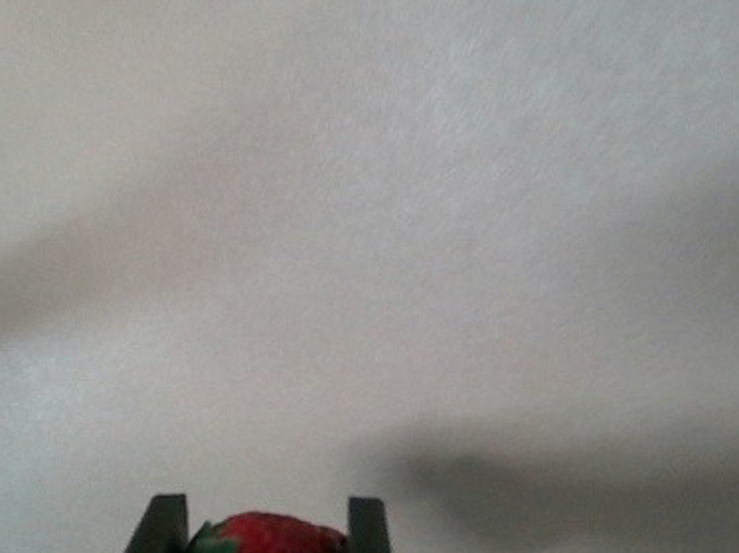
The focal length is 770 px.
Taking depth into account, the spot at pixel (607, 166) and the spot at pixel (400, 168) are 2 inches apart.
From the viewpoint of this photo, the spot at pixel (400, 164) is 8 inches away.
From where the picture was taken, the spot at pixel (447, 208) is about 7 inches away.
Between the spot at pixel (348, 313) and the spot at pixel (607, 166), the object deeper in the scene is the spot at pixel (348, 313).
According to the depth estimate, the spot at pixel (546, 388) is 7 inches from the camera.
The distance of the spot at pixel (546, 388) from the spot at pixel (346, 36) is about 4 inches.
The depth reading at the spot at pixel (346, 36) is 8 inches.
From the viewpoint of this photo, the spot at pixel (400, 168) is 8 inches away.
